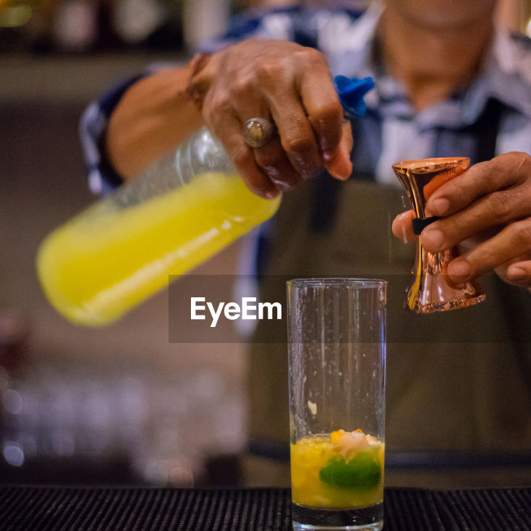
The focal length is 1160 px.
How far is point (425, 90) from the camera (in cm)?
116.9
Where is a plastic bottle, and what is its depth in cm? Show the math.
Pixel: (157, 226)
Endpoints: (48, 299), (370, 85)
Size in the image = √((370 - 48)² + (299 - 85)²) = 387 px
True size ≈ 29.4 cm
Distance from the camera = focal length · true size / size in the image = 1160 · 29.4 / 387 = 88.1 cm
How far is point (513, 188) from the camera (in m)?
0.727
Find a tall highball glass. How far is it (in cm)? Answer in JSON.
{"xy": [336, 406], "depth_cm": 70.4}
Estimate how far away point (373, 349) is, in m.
0.700
